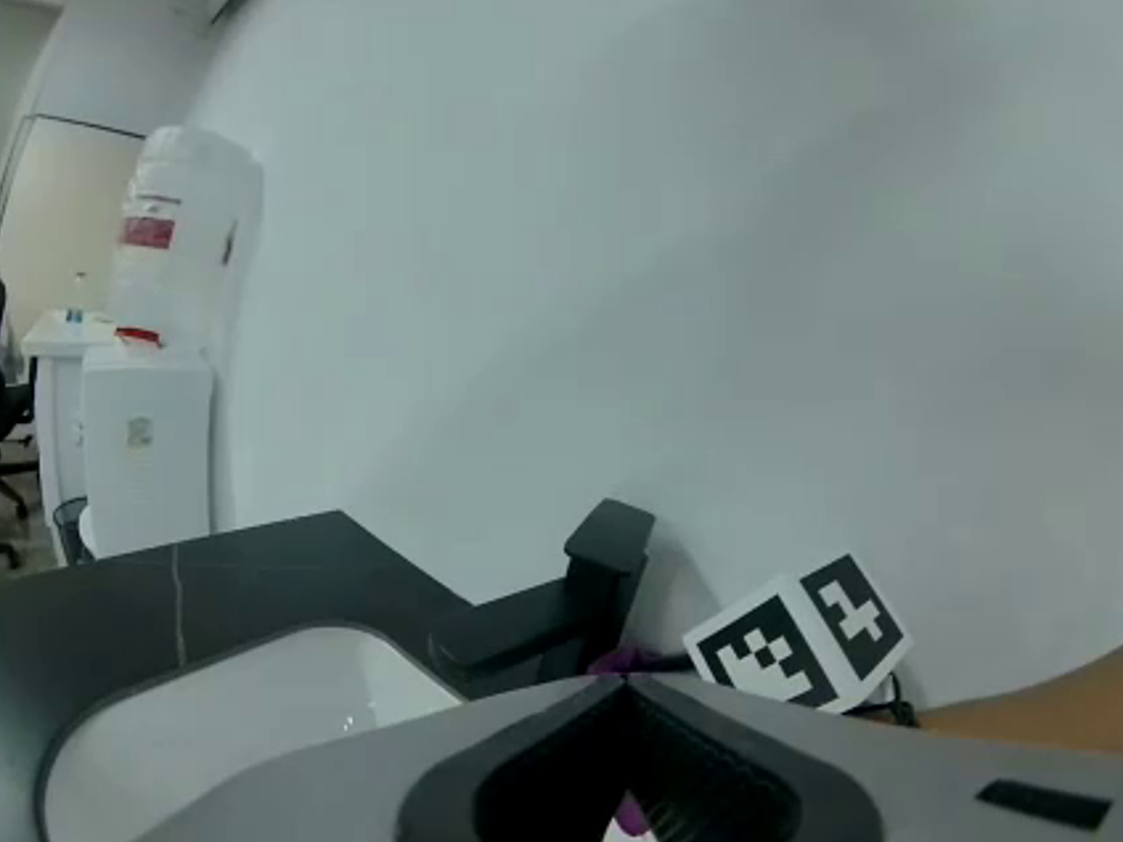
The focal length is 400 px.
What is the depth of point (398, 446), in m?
0.425
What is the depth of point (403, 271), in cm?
39.7
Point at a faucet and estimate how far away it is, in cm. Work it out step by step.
Pixel: (562, 623)
Edge pixels: (464, 682), (645, 547)
Apparent size = sqrt((645 - 464)^2 + (682 - 547)^2) = 226 px
Actual size ≈ 12.7 cm
Depth = focal length * actual size / apparent size = 400 * 12.7 / 226 = 22.5 cm
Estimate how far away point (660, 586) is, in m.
0.329
